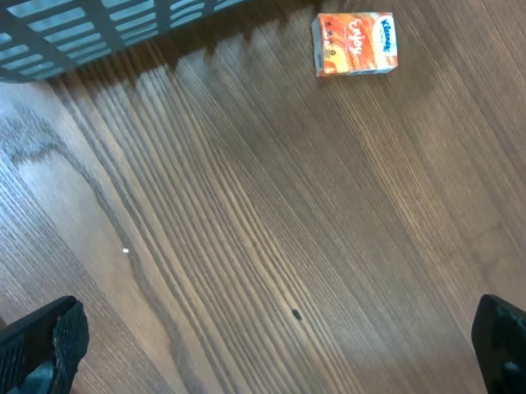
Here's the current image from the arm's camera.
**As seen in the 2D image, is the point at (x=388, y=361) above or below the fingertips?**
below

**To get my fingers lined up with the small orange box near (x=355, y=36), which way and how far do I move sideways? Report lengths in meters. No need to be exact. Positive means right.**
0.07

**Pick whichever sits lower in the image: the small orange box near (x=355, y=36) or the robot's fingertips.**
the robot's fingertips

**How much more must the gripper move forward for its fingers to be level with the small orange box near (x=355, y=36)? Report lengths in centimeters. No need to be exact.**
30

